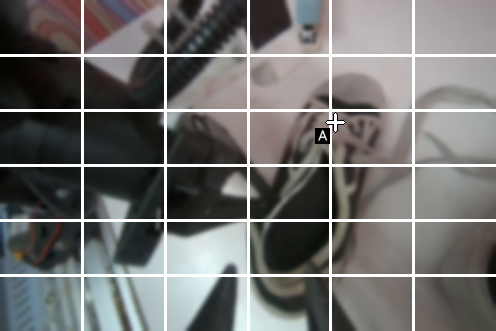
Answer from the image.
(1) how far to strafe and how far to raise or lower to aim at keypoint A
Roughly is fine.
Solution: Pointing the fingers straight at keypoint A calls for a shift of 6 centimetres to the right and 3 centimetres up.
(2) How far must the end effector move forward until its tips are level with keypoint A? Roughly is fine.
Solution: To be level with keypoint A, the gripper must still advance 13 centimetres.
